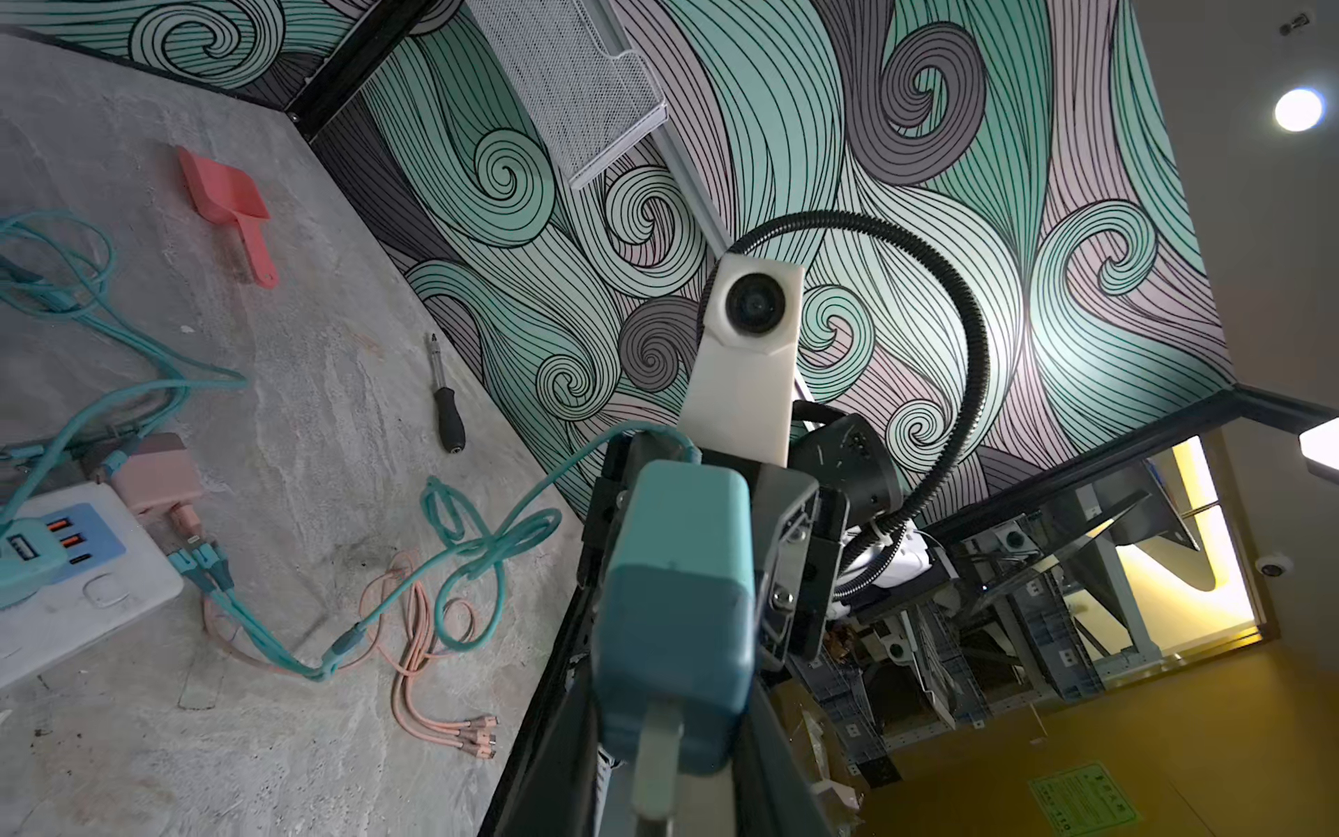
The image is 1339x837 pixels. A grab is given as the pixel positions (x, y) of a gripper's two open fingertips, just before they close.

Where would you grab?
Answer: [[525, 496], [552, 568]]

